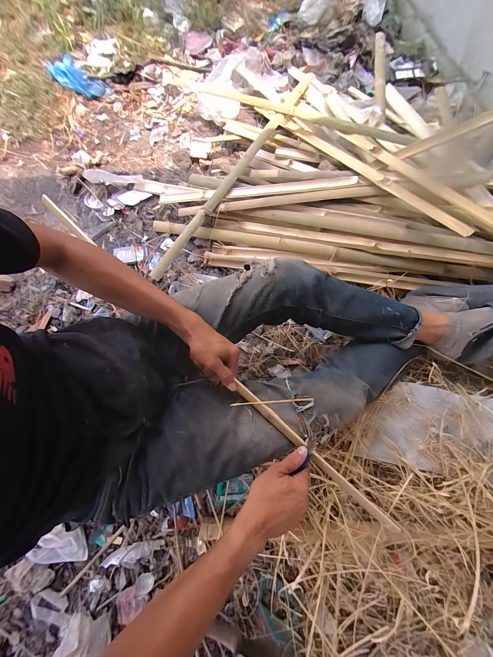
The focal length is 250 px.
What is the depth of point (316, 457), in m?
0.43
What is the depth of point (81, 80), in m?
0.93
